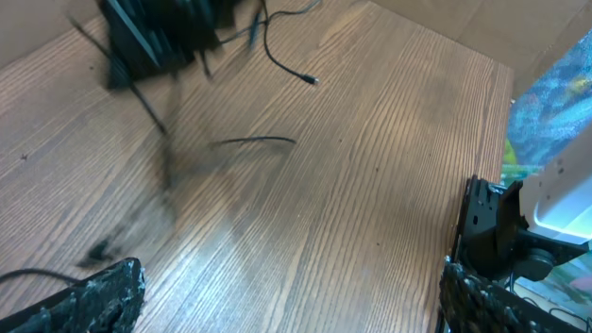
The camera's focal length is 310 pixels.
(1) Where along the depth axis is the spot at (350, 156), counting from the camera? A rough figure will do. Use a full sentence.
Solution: Relative to the camera, the spot at (350, 156) sits at a depth of 52cm.
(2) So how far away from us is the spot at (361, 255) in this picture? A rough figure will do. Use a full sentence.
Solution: The distance between the lens and the spot at (361, 255) is 43cm.
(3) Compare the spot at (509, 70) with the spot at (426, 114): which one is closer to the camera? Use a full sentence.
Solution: Comparing how far the spot at (509, 70) and the spot at (426, 114) are from the camera, the nearer is the spot at (426, 114).
